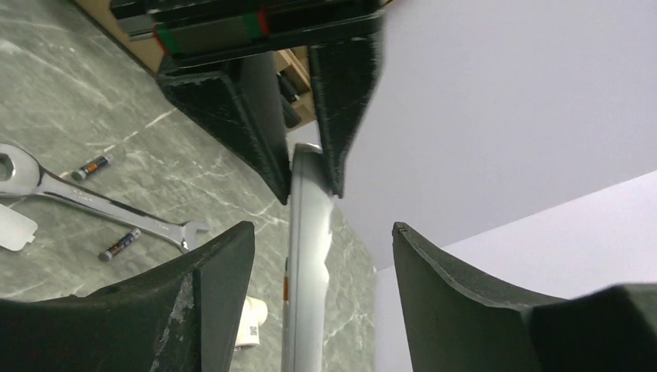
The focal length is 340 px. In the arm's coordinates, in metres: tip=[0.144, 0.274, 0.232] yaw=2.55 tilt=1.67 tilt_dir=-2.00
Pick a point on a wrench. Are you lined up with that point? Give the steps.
Wrench: at (30, 180)
Where the gripper would land if lowered vertically: (321, 226)
Offset right in the image ≈ -0.081 m
Offset up in the image ≈ 0.096 m
Image right, in the arm's axes = (cos(yaw), sin(yaw)) = (cos(2.55), sin(2.55)) = (-0.830, 0.558)
Image up, in the arm's axes = (-sin(yaw), cos(yaw)) = (-0.558, -0.830)
Move = offset right × image right + offset up × image up = -0.081 × (-0.830, 0.558) + 0.096 × (-0.558, -0.830) = (0.014, -0.125) m
New position = tip + move = (0.144, 0.274) + (0.014, -0.125) = (0.158, 0.149) m
Length of the move = √(0.014² + (-0.125)²) = 0.126 m
Lined up (within 0.02 m)? 0.126 ≥ 0.02, so no
